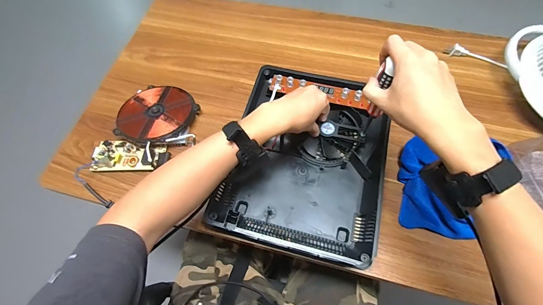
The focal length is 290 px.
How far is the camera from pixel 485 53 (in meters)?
0.678

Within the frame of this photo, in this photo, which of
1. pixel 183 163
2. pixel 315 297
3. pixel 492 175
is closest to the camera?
pixel 492 175

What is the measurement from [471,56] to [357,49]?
25.5cm

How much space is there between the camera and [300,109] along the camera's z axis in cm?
43.4

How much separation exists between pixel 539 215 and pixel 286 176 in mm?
345

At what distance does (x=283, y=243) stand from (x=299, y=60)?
0.418 meters

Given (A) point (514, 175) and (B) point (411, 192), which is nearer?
(A) point (514, 175)

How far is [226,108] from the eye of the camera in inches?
24.72

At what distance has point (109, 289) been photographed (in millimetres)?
282

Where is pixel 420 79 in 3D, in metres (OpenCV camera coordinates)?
(0.166, -0.081, 0.319)

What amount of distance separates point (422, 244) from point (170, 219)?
40.3 centimetres

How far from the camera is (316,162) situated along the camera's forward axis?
538 mm

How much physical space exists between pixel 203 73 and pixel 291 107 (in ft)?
1.058

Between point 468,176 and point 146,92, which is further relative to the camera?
point 146,92

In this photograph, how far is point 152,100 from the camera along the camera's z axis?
619 millimetres

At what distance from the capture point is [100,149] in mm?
586

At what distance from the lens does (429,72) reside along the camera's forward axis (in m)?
0.320

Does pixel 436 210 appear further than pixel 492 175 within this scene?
Yes

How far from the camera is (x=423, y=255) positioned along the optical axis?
0.472 meters

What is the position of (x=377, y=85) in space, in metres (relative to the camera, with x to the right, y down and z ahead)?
(0.139, -0.088, 0.376)

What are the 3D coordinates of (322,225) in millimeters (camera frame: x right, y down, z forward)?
(86, 124, 486)

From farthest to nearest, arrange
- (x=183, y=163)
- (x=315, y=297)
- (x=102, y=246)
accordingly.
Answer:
(x=315, y=297), (x=183, y=163), (x=102, y=246)

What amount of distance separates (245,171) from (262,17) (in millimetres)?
434
